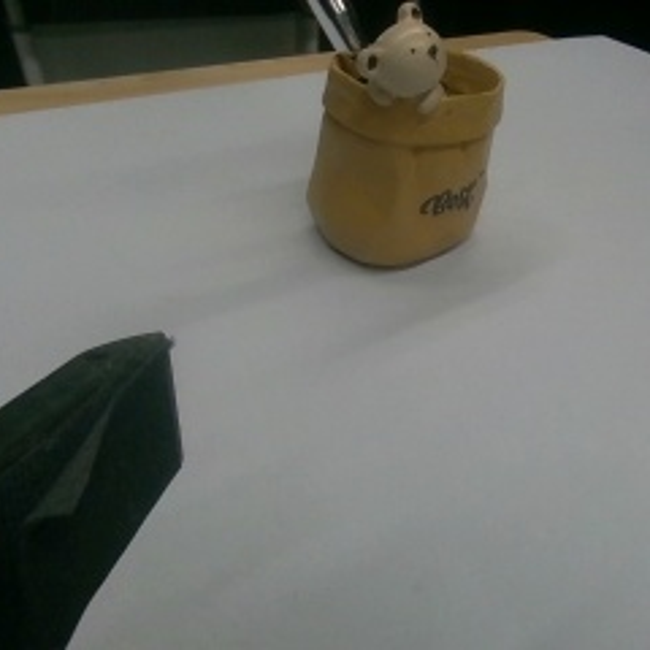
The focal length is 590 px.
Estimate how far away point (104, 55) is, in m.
1.496
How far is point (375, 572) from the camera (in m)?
0.160
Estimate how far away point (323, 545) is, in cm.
16.5
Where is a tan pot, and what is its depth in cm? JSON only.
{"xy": [396, 190], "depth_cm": 24.1}
